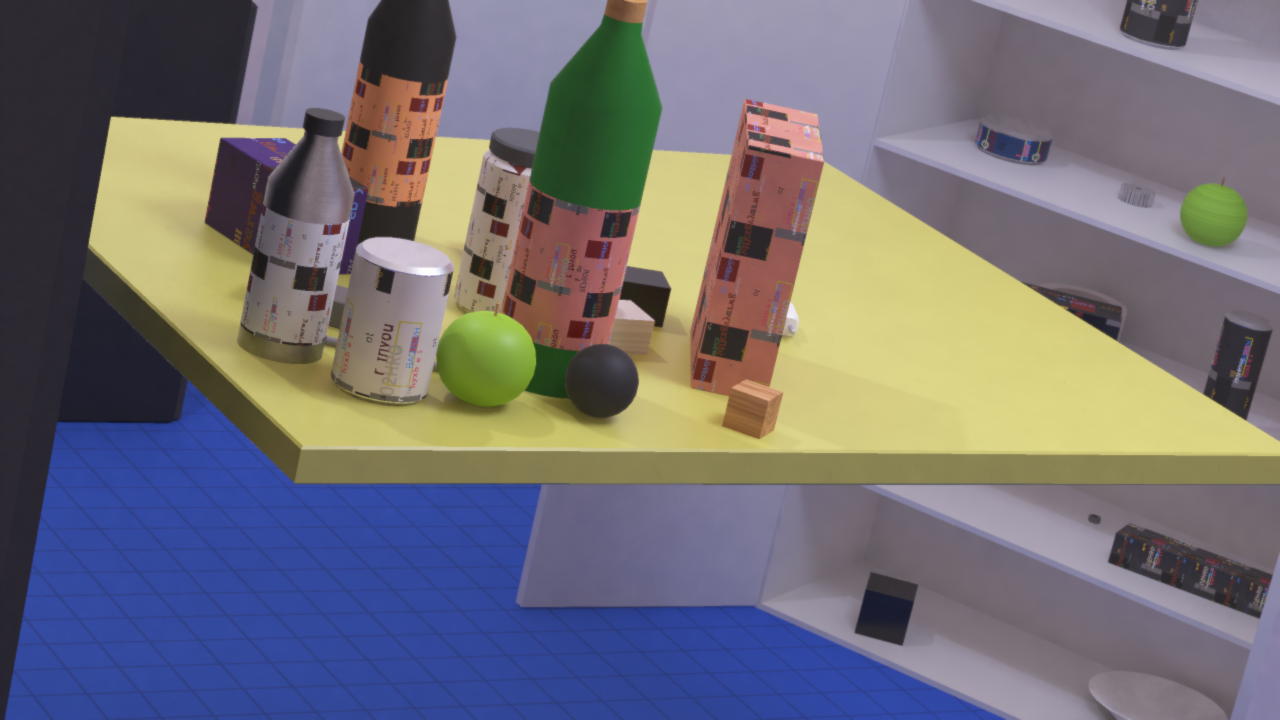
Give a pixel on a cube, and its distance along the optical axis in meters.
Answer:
[752,409], 2.719 meters

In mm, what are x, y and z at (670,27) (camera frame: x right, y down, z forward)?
(33, -359, 3783)

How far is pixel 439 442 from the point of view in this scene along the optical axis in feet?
8.395

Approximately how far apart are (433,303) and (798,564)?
166.1 centimetres

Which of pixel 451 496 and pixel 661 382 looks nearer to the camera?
pixel 661 382

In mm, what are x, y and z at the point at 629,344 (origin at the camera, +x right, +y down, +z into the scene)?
(-9, -13, 2850)

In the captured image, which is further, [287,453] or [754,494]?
[754,494]

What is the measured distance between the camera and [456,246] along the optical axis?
3033mm

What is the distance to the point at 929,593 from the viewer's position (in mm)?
4293

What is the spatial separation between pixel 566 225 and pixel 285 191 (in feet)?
0.711

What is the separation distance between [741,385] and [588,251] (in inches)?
6.61

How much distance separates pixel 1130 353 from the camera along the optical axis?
10.417ft

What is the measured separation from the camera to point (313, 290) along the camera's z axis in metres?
2.636

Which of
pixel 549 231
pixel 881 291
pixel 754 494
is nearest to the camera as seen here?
pixel 549 231

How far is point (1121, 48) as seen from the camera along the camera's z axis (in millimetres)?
3786

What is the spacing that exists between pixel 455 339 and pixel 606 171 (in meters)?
0.173

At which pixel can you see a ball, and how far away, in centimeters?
(601, 380), 265.4 centimeters

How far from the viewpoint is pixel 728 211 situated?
9.176 ft

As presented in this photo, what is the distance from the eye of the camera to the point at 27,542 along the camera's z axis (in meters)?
2.395
